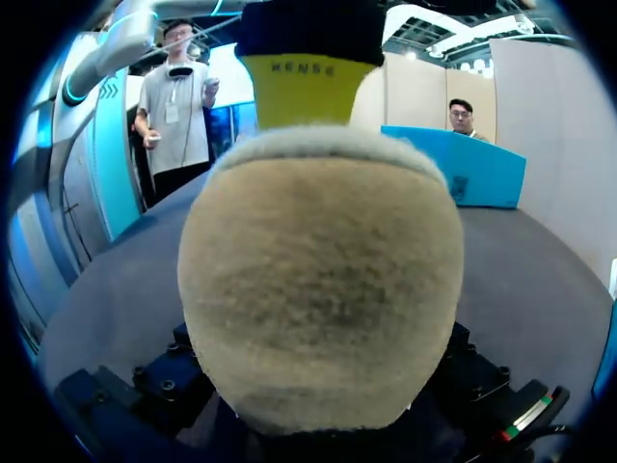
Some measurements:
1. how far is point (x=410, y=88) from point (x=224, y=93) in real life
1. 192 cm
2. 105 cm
1
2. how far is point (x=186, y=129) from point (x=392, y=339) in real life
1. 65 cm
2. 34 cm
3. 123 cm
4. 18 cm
3
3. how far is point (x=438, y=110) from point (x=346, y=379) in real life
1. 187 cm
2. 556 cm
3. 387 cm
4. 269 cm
4
